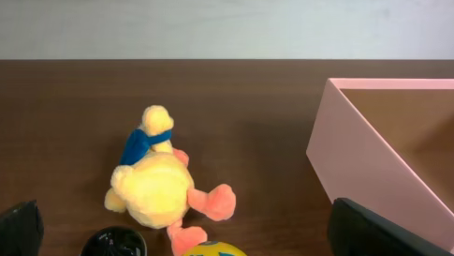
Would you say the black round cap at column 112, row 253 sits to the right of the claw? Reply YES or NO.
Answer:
NO
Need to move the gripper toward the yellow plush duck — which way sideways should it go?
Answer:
left
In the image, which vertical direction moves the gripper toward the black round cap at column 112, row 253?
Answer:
down
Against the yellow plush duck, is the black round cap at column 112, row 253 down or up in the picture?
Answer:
down
